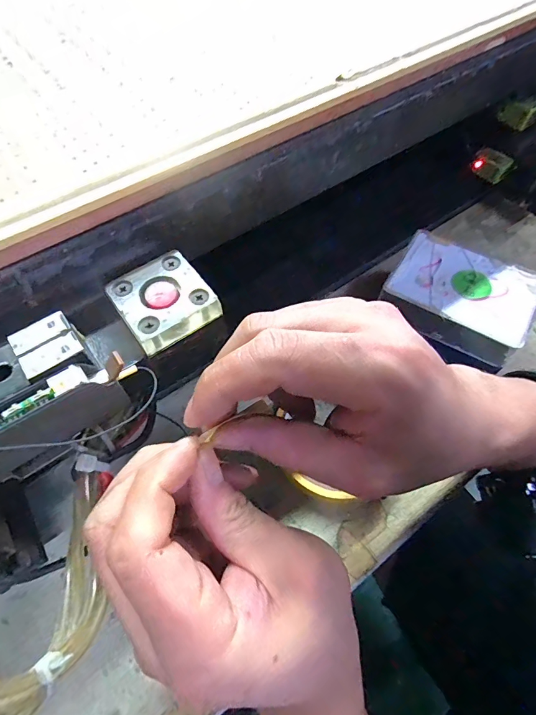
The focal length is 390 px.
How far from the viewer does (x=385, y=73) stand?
226mm

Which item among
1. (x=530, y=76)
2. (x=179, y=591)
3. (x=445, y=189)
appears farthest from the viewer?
(x=445, y=189)

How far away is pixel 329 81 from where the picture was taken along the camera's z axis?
0.218 m

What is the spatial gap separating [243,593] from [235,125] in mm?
211

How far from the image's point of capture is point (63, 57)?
245 mm

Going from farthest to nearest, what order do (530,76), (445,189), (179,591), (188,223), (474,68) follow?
(445,189), (530,76), (474,68), (188,223), (179,591)

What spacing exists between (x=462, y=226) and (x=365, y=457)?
13.95 inches

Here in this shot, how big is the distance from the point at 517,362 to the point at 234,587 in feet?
0.978

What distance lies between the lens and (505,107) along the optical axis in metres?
0.331

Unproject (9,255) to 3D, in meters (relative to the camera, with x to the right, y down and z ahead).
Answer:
(-0.109, -0.043, 0.166)

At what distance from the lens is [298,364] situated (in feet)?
0.444

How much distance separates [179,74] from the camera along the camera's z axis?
22.8cm

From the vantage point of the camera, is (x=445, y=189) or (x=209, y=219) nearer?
(x=209, y=219)

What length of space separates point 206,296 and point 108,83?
0.492 ft

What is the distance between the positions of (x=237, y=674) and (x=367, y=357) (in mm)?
112

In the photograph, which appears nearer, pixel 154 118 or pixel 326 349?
pixel 326 349

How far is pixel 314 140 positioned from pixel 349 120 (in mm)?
27

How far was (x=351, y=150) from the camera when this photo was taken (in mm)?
237

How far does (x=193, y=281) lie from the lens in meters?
0.186

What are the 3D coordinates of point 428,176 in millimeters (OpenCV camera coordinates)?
(171, -193, 420)

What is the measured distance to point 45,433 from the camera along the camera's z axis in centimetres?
16.5

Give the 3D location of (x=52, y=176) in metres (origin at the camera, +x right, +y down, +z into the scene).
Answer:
(-0.098, -0.082, 0.179)

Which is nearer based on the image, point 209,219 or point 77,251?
point 77,251
